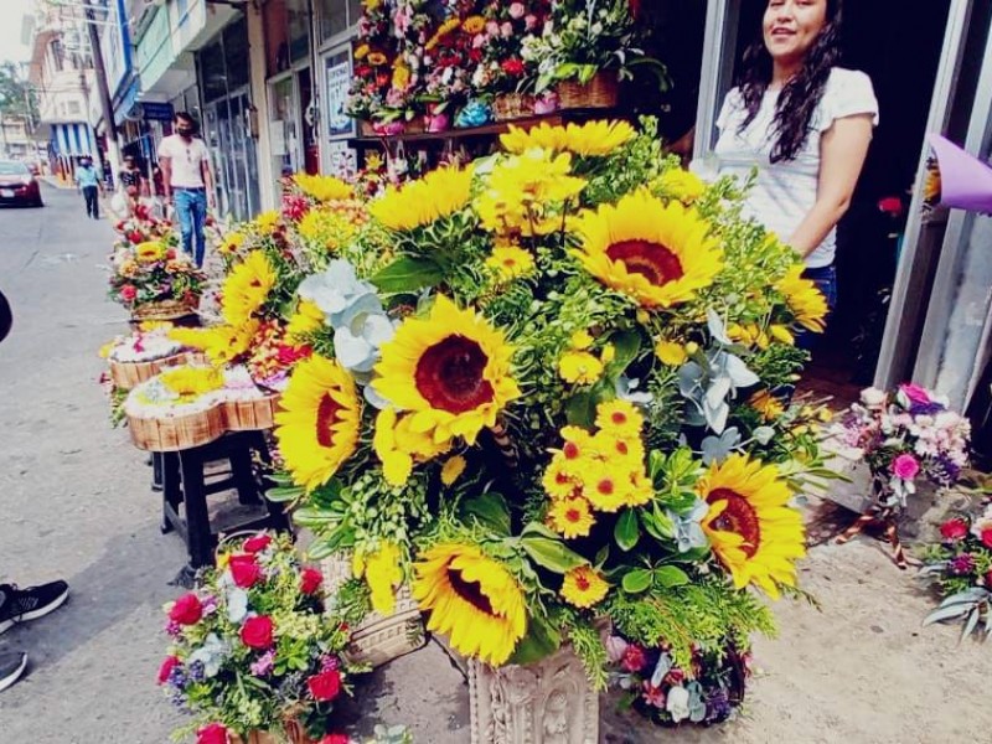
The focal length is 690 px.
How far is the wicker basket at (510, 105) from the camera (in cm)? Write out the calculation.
Endpoints: (493, 109), (533, 103)
Actual span ≈ 23.0 cm
Span in pixels = √((533 - 493)² + (109 - 103)²) = 40 px
Distance from the camera = focal length · actual span / span in pixels = 690 · 23.0 / 40 = 396.8 cm
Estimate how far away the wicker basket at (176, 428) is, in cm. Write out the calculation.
Endpoints: (129, 434), (226, 424)
Actual span ≈ 36.2 cm
Span in pixels = √((226 - 129)² + (434 - 424)²) = 98 px
Distance from the camera = focal length · actual span / span in pixels = 690 · 36.2 / 98 = 254.9 cm
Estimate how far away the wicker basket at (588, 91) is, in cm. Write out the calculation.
Endpoints: (556, 93), (619, 88)
Actual span ≈ 31.2 cm
Span in pixels = √((619 - 556)² + (93 - 88)²) = 63 px
Distance from the camera = focal length · actual span / span in pixels = 690 · 31.2 / 63 = 341.7 cm
